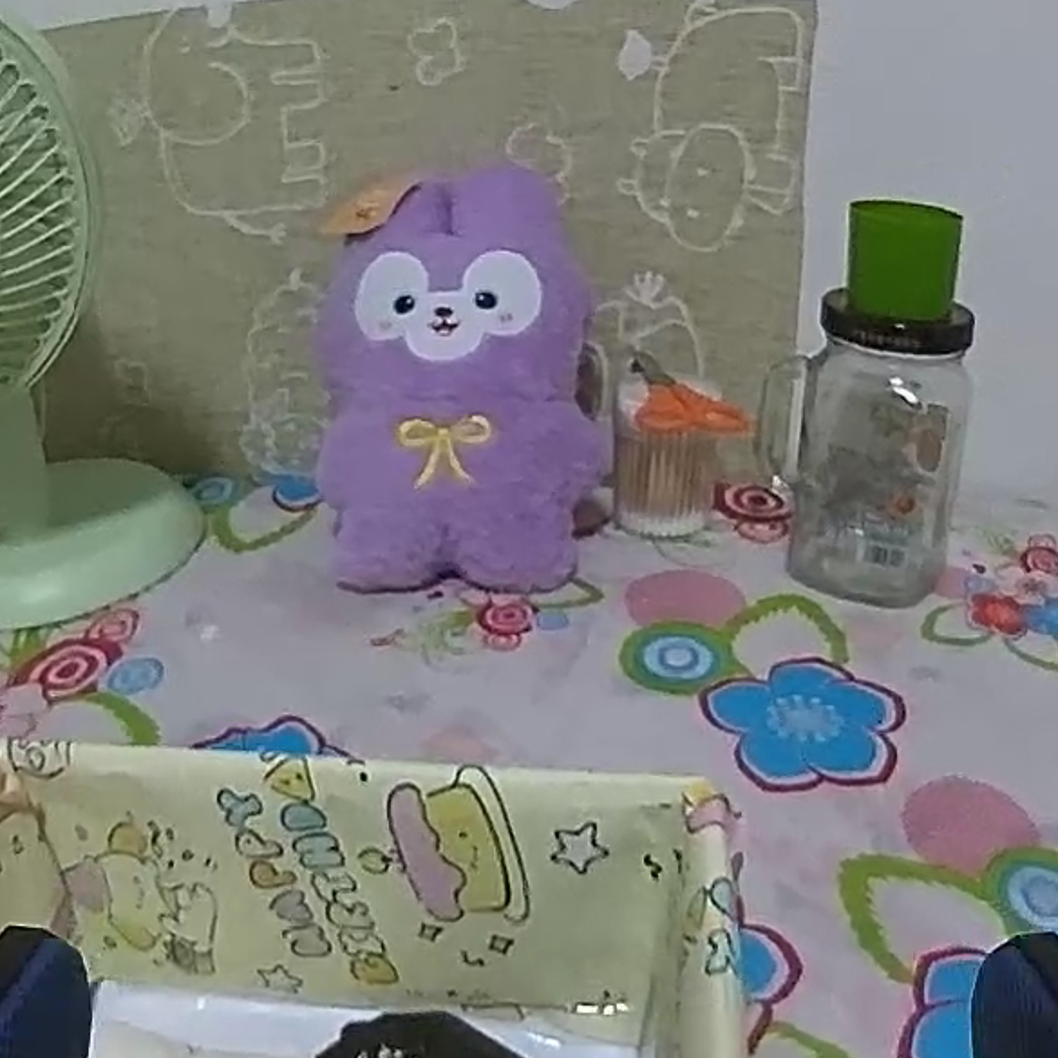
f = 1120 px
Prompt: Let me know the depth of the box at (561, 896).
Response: 27.4 cm

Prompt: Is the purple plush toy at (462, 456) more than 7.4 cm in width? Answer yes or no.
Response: yes

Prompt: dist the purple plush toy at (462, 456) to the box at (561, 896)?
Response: 28.0 cm

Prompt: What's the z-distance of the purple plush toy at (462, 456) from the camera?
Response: 51.0 cm

